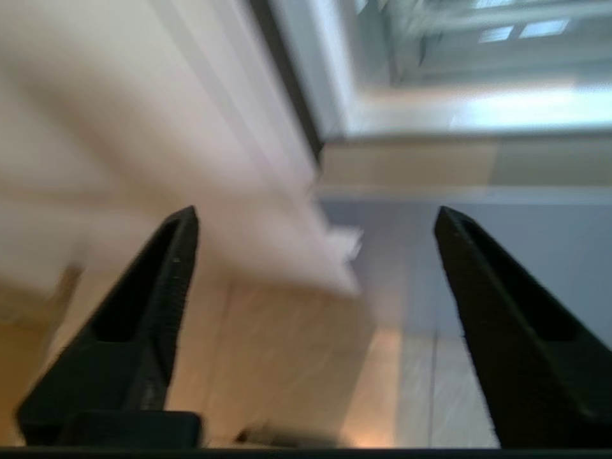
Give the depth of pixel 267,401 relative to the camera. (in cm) roughly 112.0cm
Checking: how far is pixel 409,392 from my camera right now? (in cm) roughly 105.2cm
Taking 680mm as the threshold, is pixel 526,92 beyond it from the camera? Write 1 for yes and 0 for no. 0
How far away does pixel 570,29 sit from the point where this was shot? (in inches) roughly 13.7in
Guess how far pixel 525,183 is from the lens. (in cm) roughly 38.6cm
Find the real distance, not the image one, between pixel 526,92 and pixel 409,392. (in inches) roughly 34.2in
